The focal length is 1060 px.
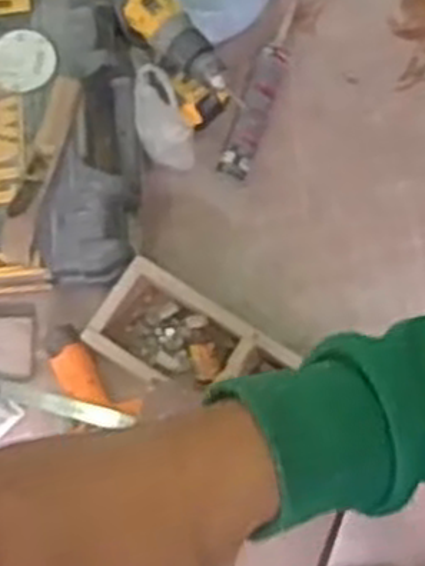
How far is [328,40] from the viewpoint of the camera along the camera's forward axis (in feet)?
5.334

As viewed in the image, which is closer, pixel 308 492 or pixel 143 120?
pixel 308 492

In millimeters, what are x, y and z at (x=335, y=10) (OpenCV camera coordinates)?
(190, -420, 1632)

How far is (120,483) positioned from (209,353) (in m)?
1.196

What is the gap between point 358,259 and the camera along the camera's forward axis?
62.96 inches

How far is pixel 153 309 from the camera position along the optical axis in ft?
4.975

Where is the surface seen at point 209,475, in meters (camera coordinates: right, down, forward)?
(-0.001, 0.054, 0.300)

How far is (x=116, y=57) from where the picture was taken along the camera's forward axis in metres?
1.553

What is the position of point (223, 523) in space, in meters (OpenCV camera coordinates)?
(0.003, 0.068, 0.297)

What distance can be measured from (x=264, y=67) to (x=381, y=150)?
0.216 meters

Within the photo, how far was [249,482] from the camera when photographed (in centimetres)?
29.8

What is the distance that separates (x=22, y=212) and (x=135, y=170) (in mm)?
197

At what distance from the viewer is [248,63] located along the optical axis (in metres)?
1.588

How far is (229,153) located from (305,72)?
0.633 ft

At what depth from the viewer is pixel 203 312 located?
1478 mm

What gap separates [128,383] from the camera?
156.0 cm

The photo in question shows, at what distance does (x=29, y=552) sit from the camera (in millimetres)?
292

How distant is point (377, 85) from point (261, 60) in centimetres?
17.9

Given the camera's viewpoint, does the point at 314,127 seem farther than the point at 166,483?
Yes

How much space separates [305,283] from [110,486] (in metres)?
1.331

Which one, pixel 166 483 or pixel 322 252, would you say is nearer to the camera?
pixel 166 483
